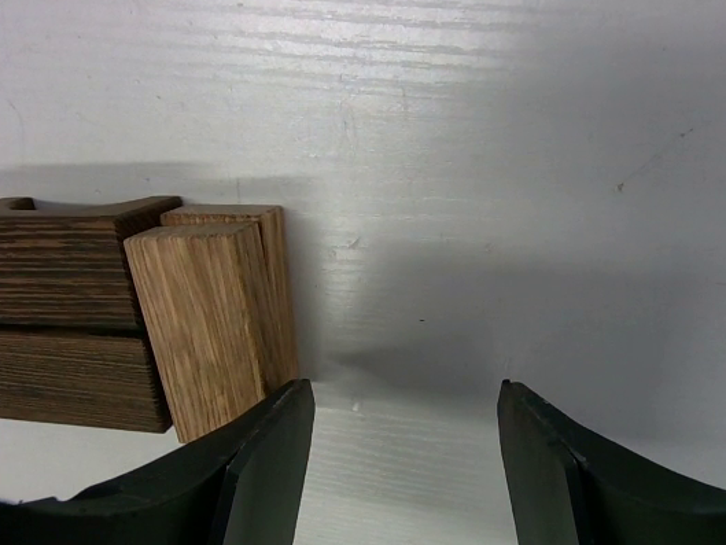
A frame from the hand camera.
In the left-right direction, how far is the brown block near (40,375) from the fingers?
A: 10 cm to the right B: 10 cm to the left
Answer: B
